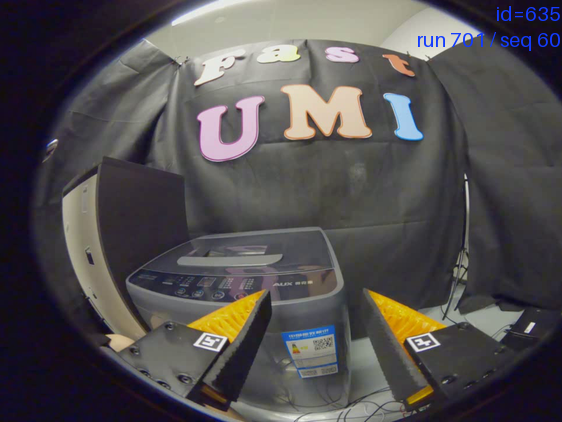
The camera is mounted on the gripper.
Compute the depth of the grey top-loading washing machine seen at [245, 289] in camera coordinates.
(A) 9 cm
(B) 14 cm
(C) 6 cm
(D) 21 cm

D

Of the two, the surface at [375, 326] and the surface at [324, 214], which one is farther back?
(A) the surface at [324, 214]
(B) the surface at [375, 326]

A

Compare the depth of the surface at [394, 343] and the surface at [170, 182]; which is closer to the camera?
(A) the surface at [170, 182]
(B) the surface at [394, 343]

B

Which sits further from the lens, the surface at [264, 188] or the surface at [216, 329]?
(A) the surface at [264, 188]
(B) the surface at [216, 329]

A

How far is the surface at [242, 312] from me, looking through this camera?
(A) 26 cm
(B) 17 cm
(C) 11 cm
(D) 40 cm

C

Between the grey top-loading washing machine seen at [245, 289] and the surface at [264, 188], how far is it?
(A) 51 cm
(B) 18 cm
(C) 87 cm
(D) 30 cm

A

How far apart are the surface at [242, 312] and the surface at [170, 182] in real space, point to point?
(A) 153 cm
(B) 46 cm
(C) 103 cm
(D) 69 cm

B

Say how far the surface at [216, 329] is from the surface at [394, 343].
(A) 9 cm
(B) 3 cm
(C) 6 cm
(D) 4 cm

A

